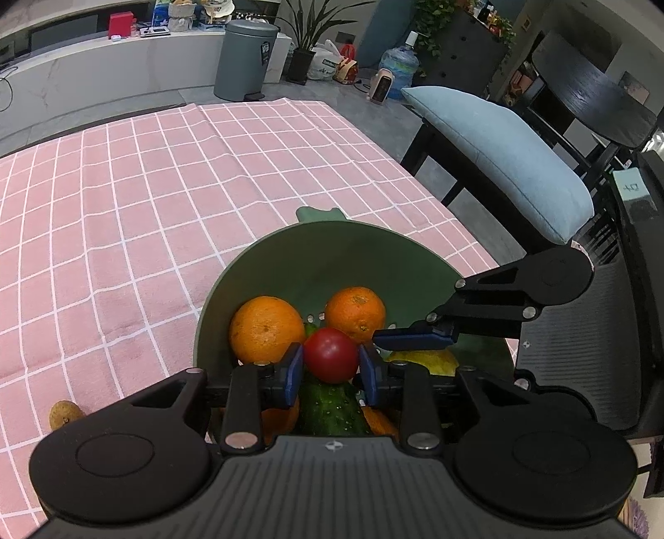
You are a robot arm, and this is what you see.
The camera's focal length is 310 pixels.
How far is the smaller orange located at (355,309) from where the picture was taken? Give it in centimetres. approx. 21.6 cm
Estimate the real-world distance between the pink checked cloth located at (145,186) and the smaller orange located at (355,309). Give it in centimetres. approx. 25.1 cm
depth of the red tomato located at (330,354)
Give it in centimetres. approx. 15.6 cm
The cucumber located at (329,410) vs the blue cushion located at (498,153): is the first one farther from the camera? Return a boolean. false
